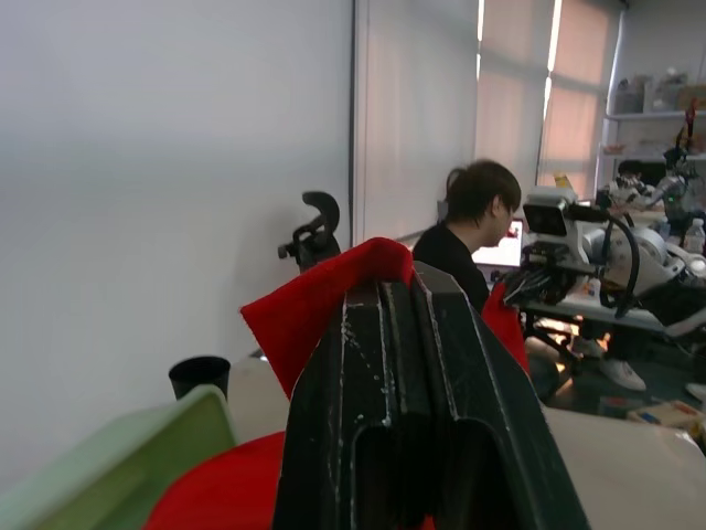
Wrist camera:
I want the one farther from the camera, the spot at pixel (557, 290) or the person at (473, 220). From the camera's viewpoint, the farther of the spot at pixel (557, 290) and the person at (473, 220) is the person at (473, 220).
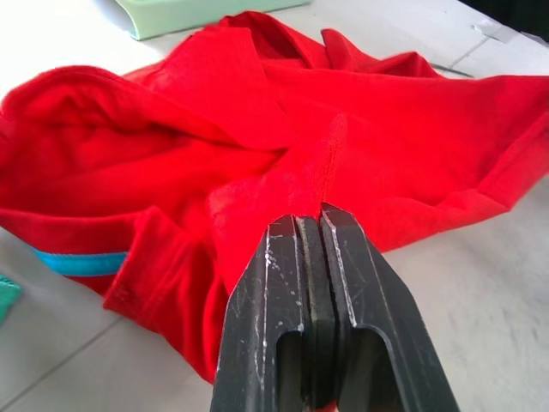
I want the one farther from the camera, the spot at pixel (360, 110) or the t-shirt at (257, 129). From the camera's viewpoint, the farther of the spot at pixel (360, 110) and the t-shirt at (257, 129) is the spot at pixel (360, 110).
